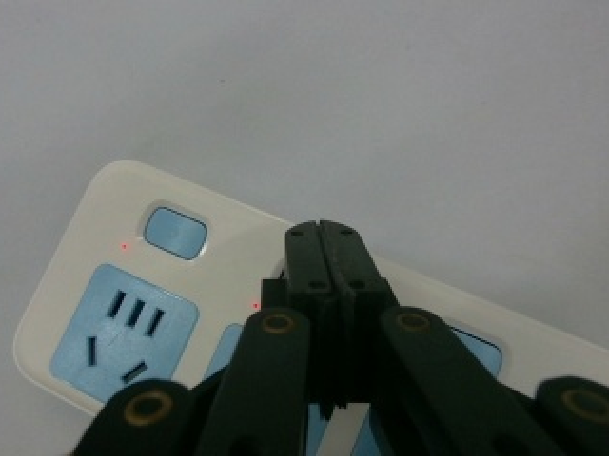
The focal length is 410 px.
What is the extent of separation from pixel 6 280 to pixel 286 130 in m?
0.12

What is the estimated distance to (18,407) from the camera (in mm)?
140

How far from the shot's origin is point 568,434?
5.4 centimetres

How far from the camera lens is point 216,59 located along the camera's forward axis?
6.38 inches

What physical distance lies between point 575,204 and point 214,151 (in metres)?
0.13

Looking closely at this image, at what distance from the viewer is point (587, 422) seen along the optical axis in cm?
5.4

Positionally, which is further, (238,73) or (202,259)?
(238,73)

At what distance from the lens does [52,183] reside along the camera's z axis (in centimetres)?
15.6

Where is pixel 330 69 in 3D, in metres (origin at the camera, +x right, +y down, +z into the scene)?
(0.010, -0.060, 0.158)

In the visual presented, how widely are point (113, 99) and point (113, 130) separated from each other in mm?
13

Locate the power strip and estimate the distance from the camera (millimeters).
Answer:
[166,285], 115 millimeters

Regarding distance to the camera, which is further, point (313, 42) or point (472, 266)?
point (313, 42)

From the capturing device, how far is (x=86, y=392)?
110mm

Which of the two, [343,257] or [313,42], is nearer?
[343,257]

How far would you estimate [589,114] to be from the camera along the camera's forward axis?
14.8 centimetres

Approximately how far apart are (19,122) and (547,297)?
0.679ft

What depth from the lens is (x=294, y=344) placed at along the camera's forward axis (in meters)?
0.07

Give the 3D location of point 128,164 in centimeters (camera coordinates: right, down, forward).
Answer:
(-5.4, -2.0, 12.4)
